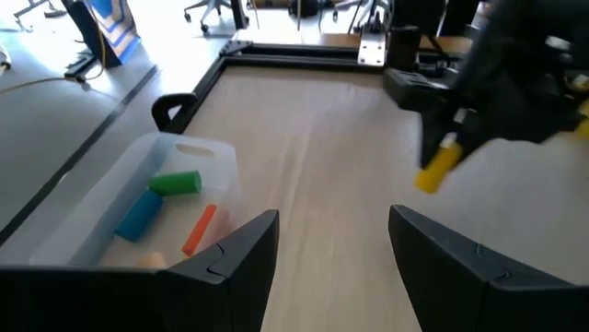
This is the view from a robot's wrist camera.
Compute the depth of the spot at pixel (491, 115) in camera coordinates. approximately 0.255 meters
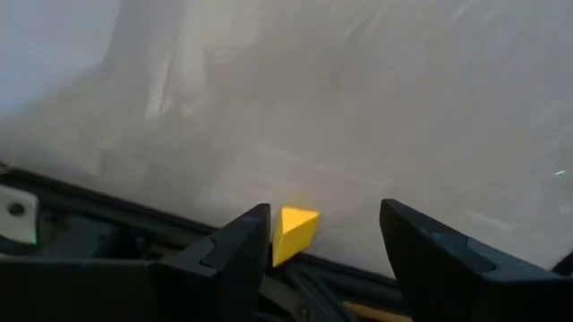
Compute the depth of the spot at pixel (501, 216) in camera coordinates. approximately 0.222 meters
